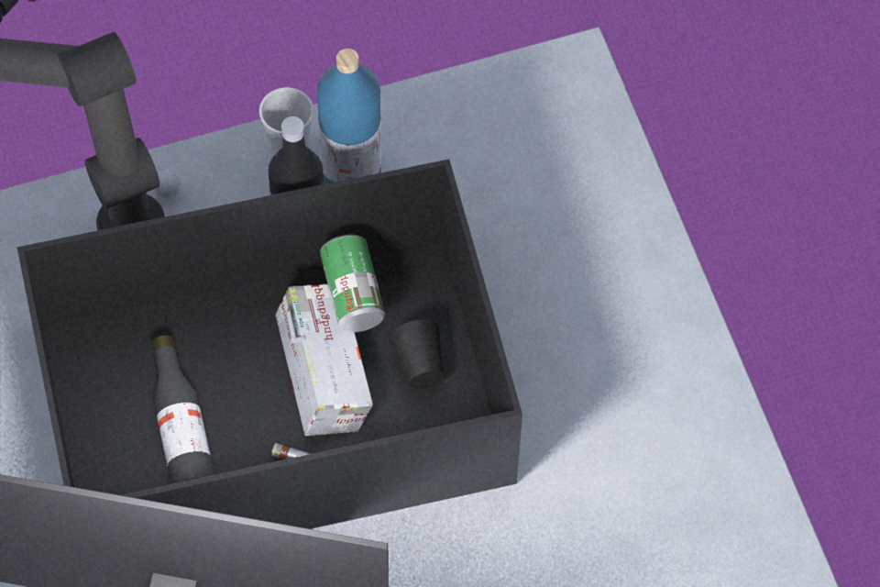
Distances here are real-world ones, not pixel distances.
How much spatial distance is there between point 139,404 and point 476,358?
47.5 centimetres

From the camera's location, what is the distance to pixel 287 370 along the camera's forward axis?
390.5 cm

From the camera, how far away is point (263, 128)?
4097mm

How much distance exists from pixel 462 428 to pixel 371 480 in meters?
0.16

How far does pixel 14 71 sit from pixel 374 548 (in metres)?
0.90

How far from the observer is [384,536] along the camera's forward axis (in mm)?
3790

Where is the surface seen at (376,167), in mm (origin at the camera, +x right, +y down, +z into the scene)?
(-91, -181, 3996)

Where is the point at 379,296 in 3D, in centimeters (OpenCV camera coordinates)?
(-8.4, 0.4, 382.8)

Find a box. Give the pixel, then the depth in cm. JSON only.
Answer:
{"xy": [323, 363], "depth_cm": 381.2}

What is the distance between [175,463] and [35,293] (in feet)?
1.03

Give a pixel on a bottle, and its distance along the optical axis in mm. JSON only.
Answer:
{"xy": [349, 119], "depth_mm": 3844}

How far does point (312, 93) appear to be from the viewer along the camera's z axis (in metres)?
5.14

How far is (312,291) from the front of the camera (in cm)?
386.9

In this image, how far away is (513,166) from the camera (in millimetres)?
4071

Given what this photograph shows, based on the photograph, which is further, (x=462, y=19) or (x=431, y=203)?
(x=462, y=19)

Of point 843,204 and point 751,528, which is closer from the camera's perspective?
point 751,528

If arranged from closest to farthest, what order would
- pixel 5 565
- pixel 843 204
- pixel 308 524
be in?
pixel 5 565 < pixel 308 524 < pixel 843 204

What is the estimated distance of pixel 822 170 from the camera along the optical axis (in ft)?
16.66

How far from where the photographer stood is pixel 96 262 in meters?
3.82
